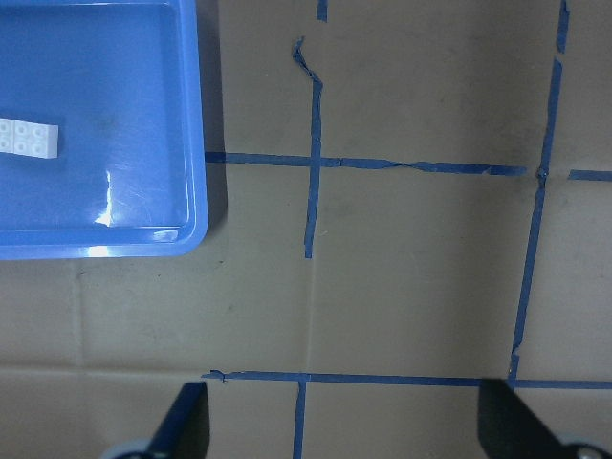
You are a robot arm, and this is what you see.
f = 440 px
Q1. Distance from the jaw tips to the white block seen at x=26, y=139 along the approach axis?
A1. ~10.9 in.

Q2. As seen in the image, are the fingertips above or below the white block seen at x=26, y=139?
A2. Below.

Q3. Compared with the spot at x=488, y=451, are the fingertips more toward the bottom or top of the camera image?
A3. Top.

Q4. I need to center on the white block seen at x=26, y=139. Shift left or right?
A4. Left.

